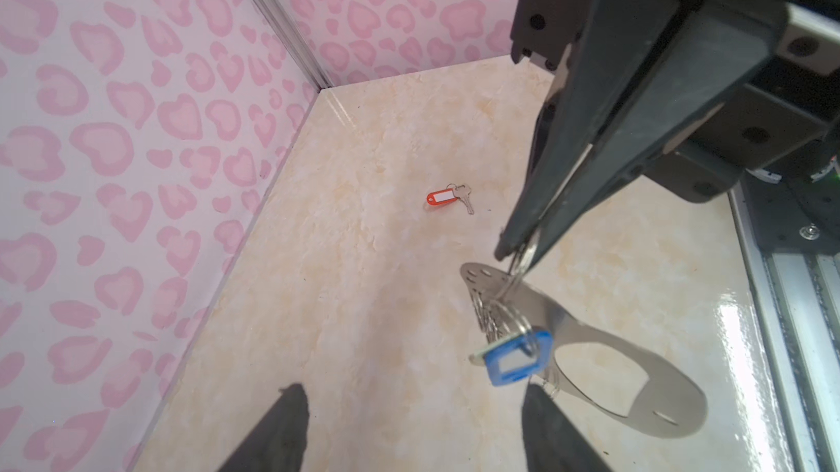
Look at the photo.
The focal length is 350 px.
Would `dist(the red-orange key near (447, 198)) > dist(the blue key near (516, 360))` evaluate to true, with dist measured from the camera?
yes
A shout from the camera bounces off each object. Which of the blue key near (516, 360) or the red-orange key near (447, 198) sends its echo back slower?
the red-orange key
